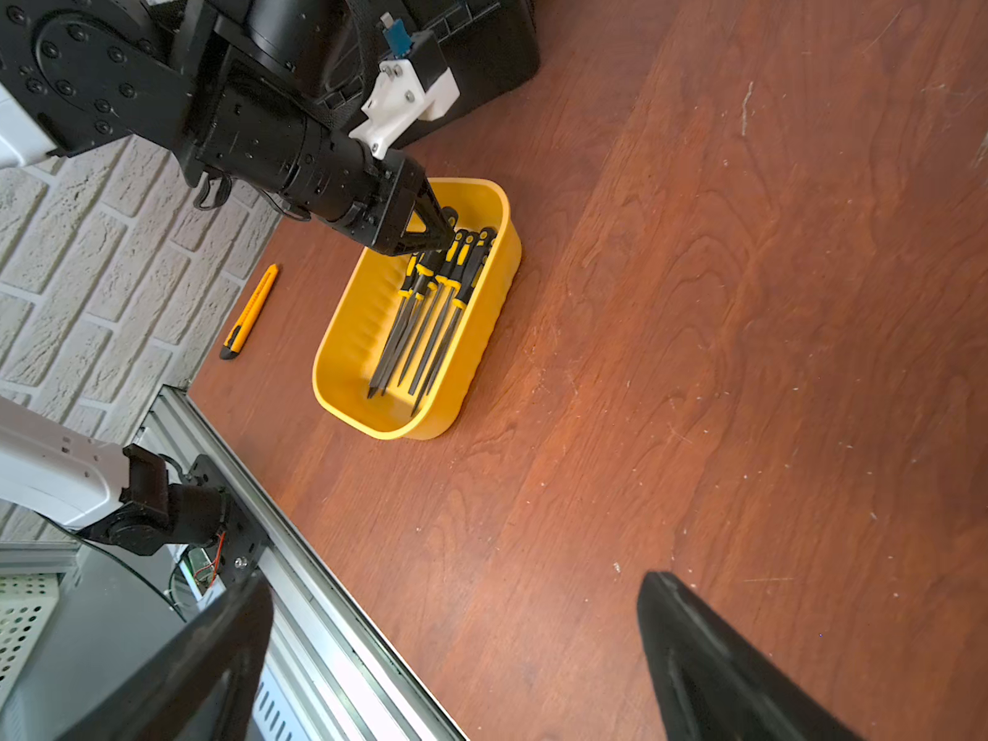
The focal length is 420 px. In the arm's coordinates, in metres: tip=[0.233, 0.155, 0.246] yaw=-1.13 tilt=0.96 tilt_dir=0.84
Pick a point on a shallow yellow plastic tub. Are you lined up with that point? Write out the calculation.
Shallow yellow plastic tub: at (363, 320)
Where the gripper would land if lowered vertically: (629, 569)
Error right in the image ≈ -0.246 m
Error up in the image ≈ 0.232 m
Image right, in the arm's axes = (cos(yaw), sin(yaw)) = (cos(-1.13), sin(-1.13)) = (0.427, -0.904)
Image up, in the arm's axes = (-sin(yaw), cos(yaw)) = (0.904, 0.427)
Move = error right * image right + error up * image up = -0.246 * (0.427, -0.904) + 0.232 * (0.904, 0.427) = (0.105, 0.321) m
Target = tip + move = (0.233, 0.155) + (0.105, 0.321) = (0.338, 0.476) m
Length of the move = sqrt(0.105^2 + 0.321^2) = 0.338 m
Lined up (within 0.02 m)? 0.338 >= 0.02, so no
